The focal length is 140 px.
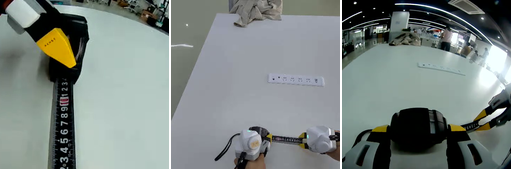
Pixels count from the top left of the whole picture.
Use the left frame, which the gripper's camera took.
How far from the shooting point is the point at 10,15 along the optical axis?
110mm

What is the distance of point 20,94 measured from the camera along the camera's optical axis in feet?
0.543

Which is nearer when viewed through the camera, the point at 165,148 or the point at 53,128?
the point at 53,128

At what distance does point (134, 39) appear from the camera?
384 millimetres

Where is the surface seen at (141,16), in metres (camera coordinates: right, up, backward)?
(1.873, 2.254, -3.756)

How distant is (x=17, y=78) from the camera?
18.3 centimetres

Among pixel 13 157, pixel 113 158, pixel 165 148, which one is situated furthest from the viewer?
pixel 165 148

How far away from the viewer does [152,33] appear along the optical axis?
520mm

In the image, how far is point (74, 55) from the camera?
0.163 m

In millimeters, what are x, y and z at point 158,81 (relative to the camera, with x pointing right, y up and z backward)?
(158, 14, -263)

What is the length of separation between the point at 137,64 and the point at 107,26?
192 mm

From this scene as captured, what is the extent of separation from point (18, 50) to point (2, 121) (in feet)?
0.486

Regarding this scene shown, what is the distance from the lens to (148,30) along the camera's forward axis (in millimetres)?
530

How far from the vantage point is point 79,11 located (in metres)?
0.470

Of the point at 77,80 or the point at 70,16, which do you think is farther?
the point at 77,80

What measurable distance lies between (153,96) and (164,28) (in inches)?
189.24

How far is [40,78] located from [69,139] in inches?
4.10
